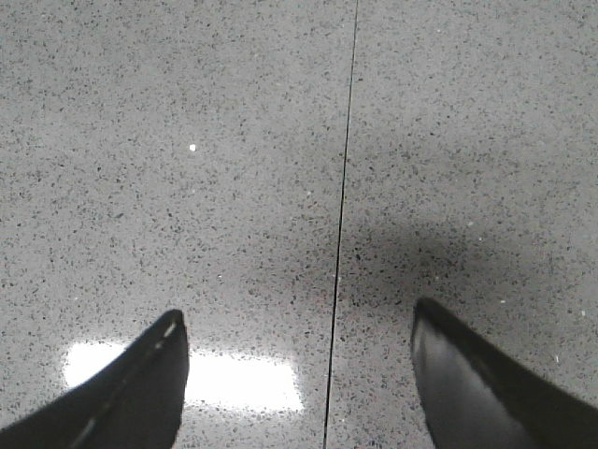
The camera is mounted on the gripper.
What distance is there between point (465, 130) and point (154, 349) in meters? Roughly is fine. Tell me briefly.
Answer:
The distance is about 0.29 m.
What distance is there between point (99, 193) and point (367, 251) in meters? Roughly is fine. Tell me briefly.
Answer:
The distance is about 0.19 m.
What distance is there between point (418, 334) and point (135, 24) in meters? Roughly is fine. Tell me briefly.
Answer:
The distance is about 0.32 m.
Which one is less deep in the scene, point (99, 193) or point (154, 349)? Tell me briefly.
Answer:
Point (154, 349) is the nearer one.
Could you estimate how far point (135, 24) is from the camera in meters? Roughly is fine. Tell me briefly.
Answer:
It's roughly 0.34 m from the lens.
